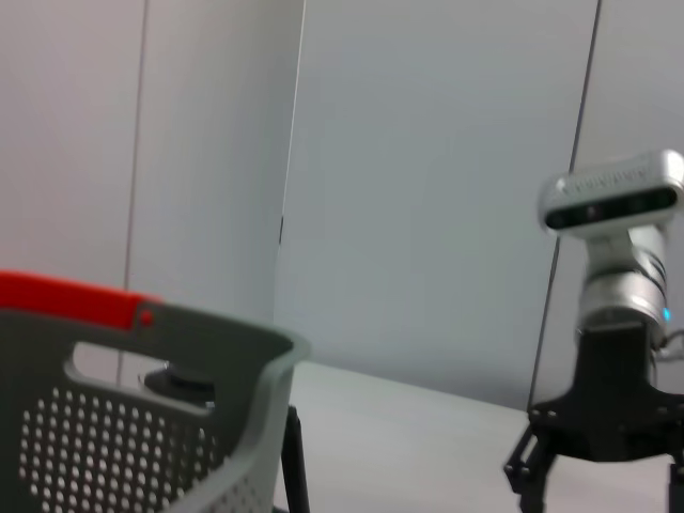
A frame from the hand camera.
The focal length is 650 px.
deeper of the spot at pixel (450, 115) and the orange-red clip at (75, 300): the spot at pixel (450, 115)
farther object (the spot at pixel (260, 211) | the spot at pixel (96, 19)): the spot at pixel (260, 211)
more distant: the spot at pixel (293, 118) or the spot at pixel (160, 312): the spot at pixel (293, 118)
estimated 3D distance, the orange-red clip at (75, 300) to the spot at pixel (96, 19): 239mm
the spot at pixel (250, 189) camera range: 831mm
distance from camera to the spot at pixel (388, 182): 911mm
